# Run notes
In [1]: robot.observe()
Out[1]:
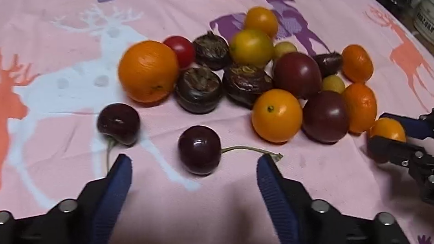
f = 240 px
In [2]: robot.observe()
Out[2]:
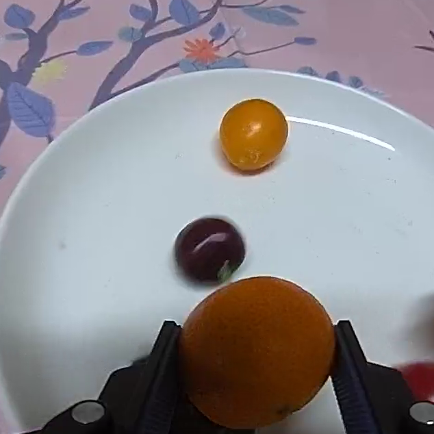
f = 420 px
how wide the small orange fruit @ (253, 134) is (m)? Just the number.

0.035

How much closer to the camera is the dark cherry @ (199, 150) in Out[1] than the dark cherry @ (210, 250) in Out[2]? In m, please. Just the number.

0.025

